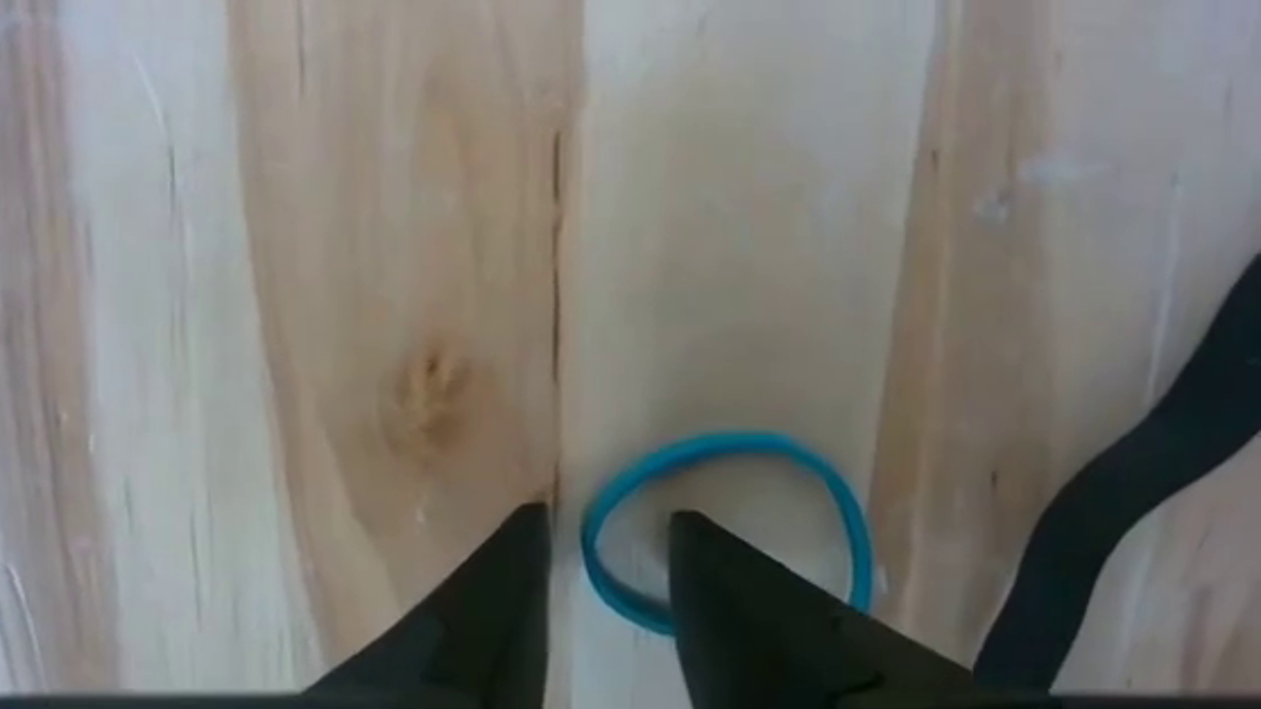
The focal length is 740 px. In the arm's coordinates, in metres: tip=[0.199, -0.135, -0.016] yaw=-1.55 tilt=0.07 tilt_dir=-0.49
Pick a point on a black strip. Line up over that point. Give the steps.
Black strip: at (1139, 490)
Spot straight below the gripper: (610, 542)
Error right in the image ~ 0.061 m
Error up in the image ~ 0.016 m
Image right, in the arm's axes = (cos(yaw), sin(yaw)) = (cos(-1.55), sin(-1.55)) = (0.021, -1.000)
Image up, in the arm's axes = (-sin(yaw), cos(yaw)) = (1.000, 0.021)
Move = error right * image right + error up * image up = 0.061 * (0.021, -1.000) + 0.016 * (1.000, 0.021) = (0.017, -0.061) m
Target = tip + move = (0.199, -0.135) + (0.017, -0.061) = (0.216, -0.196) m
Distance to move = sqrt(0.017**2 + (-0.061)**2) = 0.063 m
Lined up before moving (within 0.02 m)? 0.063 >= 0.02, so no
